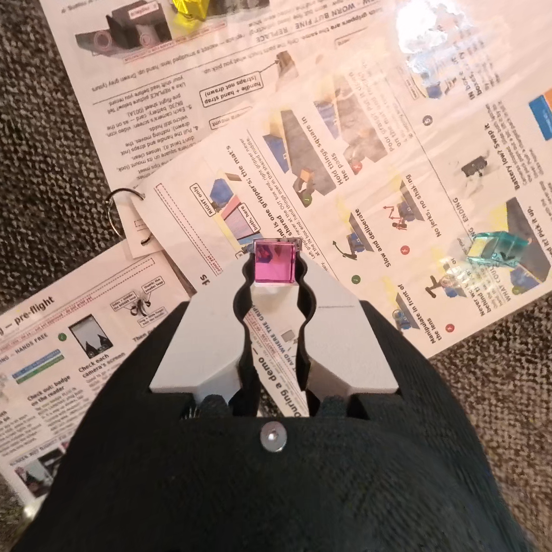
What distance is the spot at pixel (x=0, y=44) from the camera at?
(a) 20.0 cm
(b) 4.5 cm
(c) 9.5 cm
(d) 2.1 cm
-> (a)
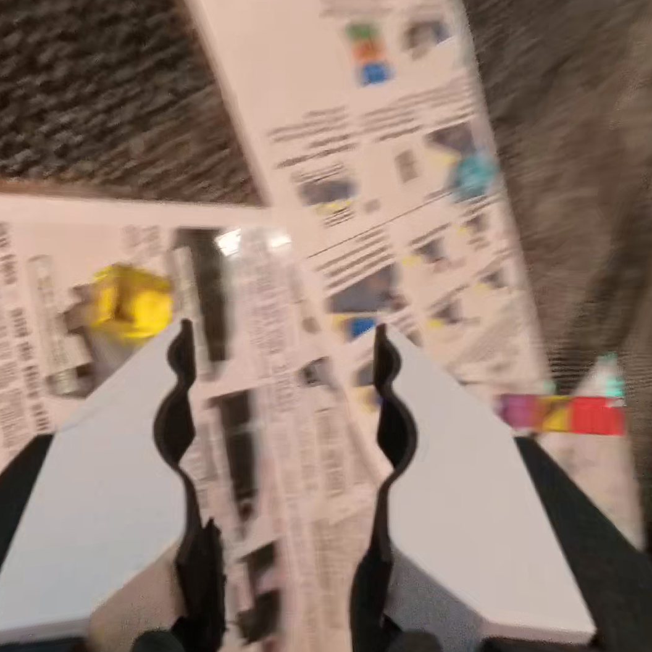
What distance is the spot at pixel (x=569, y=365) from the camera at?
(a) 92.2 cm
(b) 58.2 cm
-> (b)
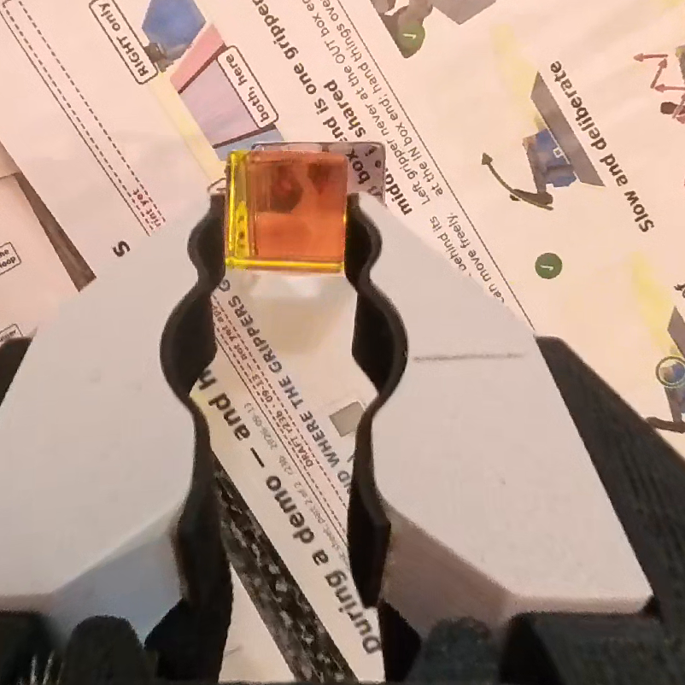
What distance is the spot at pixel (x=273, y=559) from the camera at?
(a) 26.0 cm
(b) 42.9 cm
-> (a)
